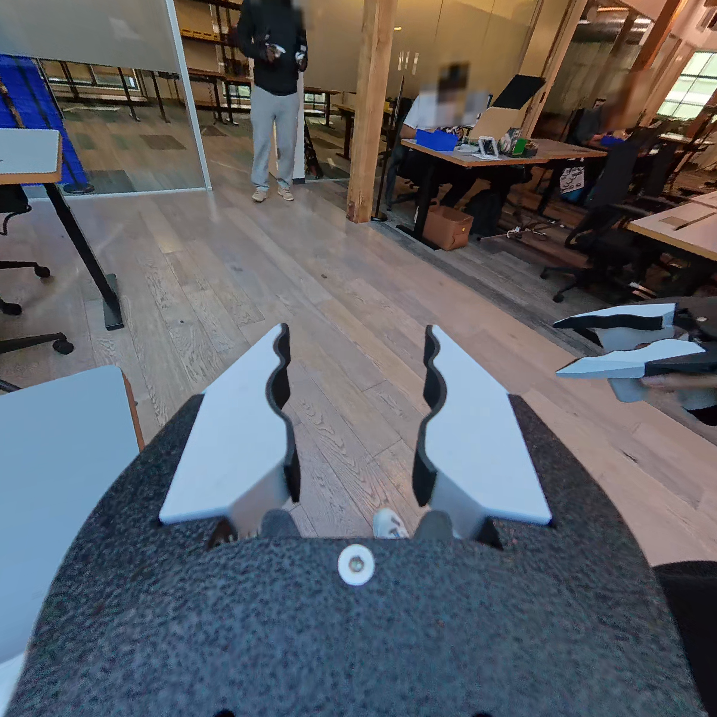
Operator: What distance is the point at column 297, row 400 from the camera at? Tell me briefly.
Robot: 1.41 m.
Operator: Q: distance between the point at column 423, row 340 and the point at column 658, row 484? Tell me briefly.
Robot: The distance is about 1.23 m.
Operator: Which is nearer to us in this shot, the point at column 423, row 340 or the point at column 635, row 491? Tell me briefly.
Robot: It looks like the point at column 635, row 491 is nearer.
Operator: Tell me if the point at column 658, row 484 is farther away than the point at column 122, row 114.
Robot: No
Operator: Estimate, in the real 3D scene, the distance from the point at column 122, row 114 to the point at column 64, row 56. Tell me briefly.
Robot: Somewhere around 2.32 m.
